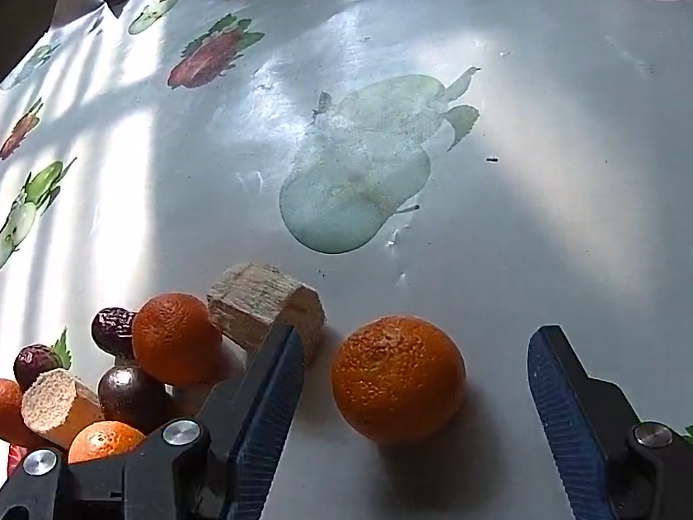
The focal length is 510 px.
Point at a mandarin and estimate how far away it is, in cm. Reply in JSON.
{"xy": [400, 372], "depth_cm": 11.2}
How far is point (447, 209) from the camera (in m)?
0.169
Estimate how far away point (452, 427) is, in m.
0.124
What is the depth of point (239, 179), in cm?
21.3
